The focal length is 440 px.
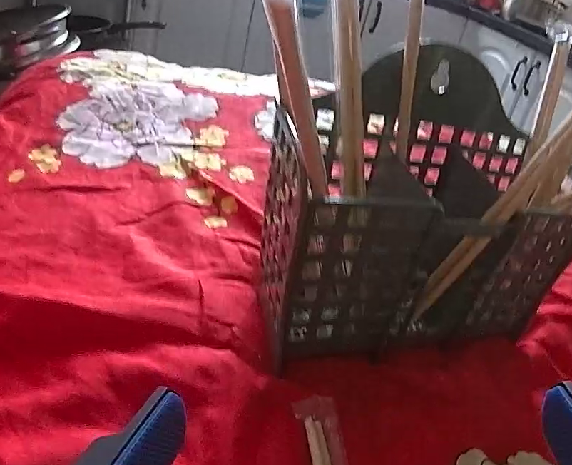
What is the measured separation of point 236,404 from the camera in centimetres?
19.7

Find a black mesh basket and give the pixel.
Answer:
(414, 262)

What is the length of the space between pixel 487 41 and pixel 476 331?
150.8 centimetres

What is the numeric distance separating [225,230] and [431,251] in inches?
6.19

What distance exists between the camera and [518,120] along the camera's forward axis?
1261 millimetres

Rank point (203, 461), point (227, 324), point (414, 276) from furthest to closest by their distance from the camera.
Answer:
1. point (227, 324)
2. point (414, 276)
3. point (203, 461)

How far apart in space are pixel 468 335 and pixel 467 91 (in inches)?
5.81

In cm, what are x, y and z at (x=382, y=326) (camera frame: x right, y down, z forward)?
(5.1, 5.0, 22.6)

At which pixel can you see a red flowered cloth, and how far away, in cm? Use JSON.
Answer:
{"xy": [72, 262], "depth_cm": 25.4}

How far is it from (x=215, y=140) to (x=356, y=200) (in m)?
0.26

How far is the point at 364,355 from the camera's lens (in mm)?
234

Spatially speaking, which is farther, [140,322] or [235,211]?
[235,211]

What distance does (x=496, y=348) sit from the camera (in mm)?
251

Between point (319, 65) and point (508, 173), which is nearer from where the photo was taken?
point (508, 173)

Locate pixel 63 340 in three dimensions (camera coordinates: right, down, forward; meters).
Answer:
(-0.119, 0.053, 0.207)

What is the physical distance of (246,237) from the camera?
0.996 ft

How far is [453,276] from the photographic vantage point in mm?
215

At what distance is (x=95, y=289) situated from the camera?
23.8cm

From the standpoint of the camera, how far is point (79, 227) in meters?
0.28
